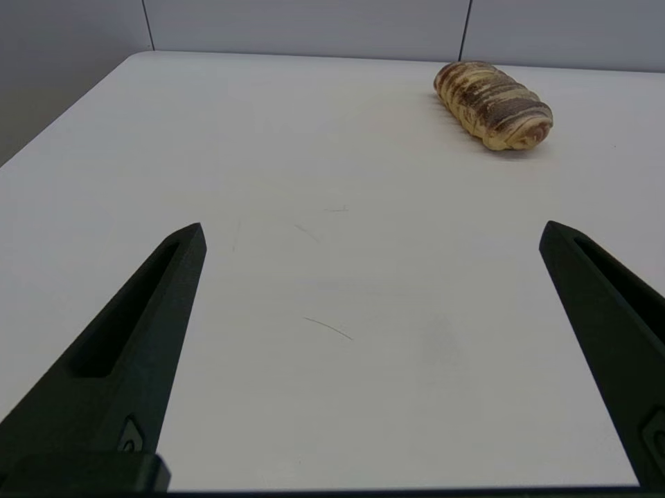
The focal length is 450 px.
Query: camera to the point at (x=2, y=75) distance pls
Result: approx. 61.8 cm
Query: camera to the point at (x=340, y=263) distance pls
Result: approx. 28.9 cm
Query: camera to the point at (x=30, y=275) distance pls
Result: approx. 27.7 cm
